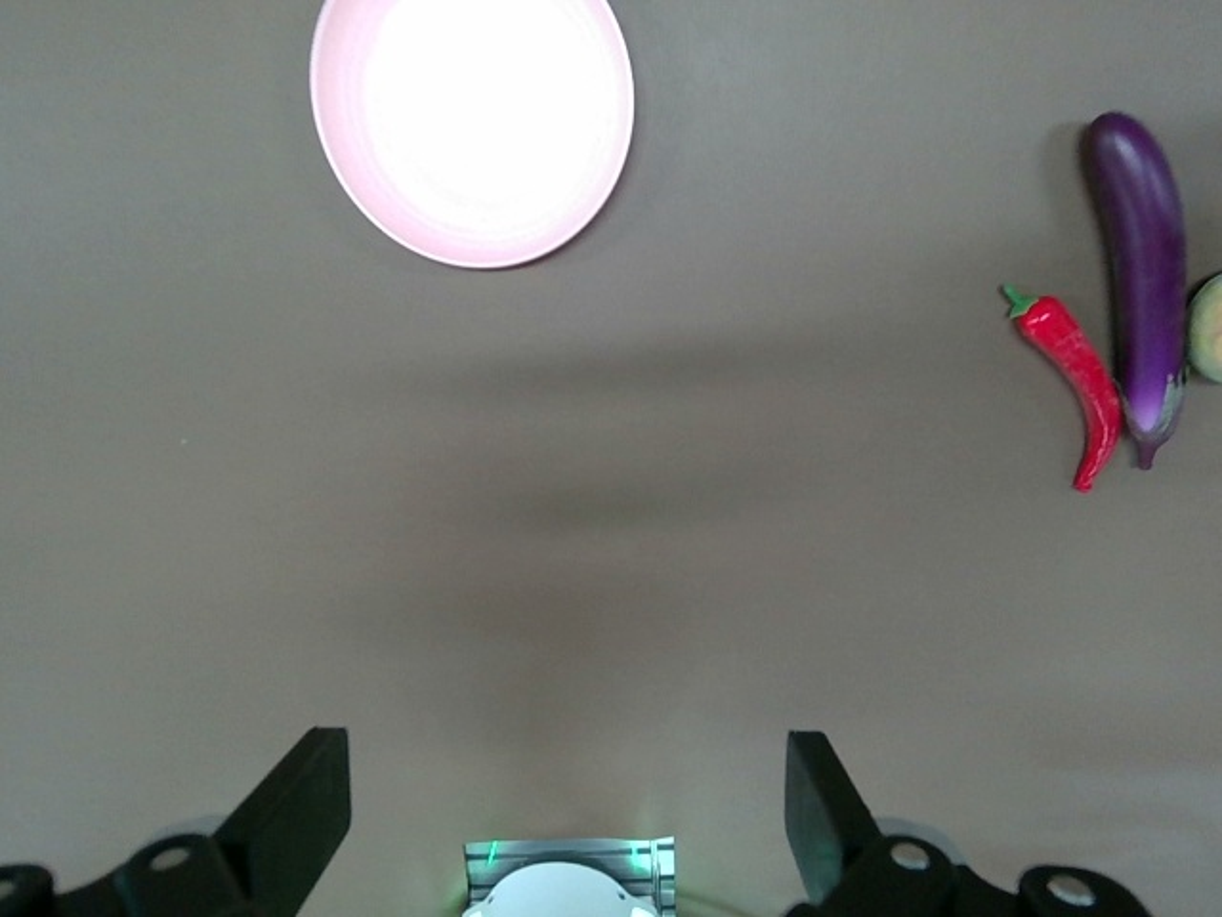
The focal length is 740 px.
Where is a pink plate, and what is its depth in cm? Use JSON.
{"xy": [472, 119], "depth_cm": 46.9}
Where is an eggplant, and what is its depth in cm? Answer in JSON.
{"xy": [1131, 180], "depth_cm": 45.3}
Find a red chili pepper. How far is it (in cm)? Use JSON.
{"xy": [1045, 323], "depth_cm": 49.7}
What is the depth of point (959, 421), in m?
0.54
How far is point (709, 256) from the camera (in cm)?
50.4
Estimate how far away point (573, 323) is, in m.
0.52
